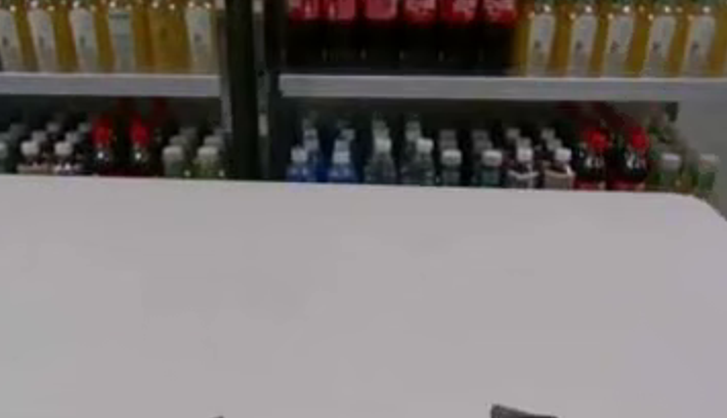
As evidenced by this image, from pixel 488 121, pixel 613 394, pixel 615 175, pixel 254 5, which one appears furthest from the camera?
pixel 488 121

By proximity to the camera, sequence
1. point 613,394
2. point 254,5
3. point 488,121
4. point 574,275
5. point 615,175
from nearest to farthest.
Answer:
1. point 613,394
2. point 574,275
3. point 254,5
4. point 615,175
5. point 488,121

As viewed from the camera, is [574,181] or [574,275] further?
[574,181]

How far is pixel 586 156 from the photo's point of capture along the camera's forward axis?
1.35 metres

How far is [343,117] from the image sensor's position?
5.091ft

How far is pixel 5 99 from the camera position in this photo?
1562 mm

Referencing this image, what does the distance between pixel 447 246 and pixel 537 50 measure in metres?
0.90

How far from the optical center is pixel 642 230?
530 millimetres

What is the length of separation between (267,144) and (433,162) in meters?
0.33

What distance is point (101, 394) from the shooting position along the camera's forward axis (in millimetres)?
337

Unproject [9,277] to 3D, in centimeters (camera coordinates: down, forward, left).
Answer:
(4.6, 44.6, 23.8)

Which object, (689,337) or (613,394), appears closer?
(613,394)

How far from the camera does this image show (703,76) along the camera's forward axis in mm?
1311

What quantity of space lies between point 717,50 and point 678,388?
3.709 feet

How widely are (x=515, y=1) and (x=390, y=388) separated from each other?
1.07 meters

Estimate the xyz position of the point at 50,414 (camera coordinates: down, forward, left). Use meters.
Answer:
(0.101, 0.321, 0.155)

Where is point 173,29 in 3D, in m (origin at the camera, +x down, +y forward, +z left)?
(-0.330, 1.295, 0.356)

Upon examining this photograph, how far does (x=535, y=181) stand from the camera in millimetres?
1369

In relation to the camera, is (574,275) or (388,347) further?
(574,275)

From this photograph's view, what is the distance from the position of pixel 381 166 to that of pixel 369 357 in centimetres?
99.6

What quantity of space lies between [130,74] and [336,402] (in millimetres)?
1114

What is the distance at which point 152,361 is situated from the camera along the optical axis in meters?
0.36

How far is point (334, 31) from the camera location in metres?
1.30
